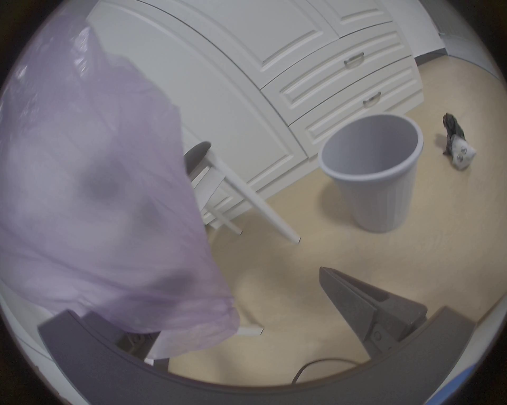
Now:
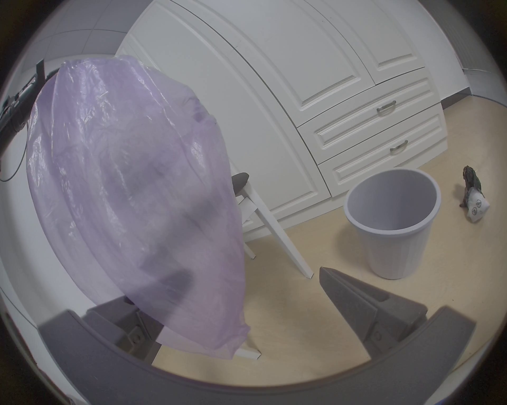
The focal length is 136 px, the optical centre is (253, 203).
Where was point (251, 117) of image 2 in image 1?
[209, 87]
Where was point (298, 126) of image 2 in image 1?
[261, 88]
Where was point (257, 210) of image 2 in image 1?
[225, 178]
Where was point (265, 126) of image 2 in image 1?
[226, 94]
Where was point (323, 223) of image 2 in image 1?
[303, 186]
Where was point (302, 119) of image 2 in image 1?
[265, 80]
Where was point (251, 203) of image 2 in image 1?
[217, 172]
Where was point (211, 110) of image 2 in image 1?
[167, 88]
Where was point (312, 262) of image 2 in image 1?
[298, 227]
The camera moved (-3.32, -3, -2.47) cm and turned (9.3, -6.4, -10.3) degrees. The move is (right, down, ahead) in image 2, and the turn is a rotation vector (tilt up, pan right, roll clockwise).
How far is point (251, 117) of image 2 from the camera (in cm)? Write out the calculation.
Same point in image 1: (209, 87)
Lens distortion: too large to triangulate
Depth by eye ~ 52.0 cm
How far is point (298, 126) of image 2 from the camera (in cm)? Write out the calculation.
Same point in image 1: (261, 88)
Lens distortion: too large to triangulate
Depth by eye ~ 49.8 cm
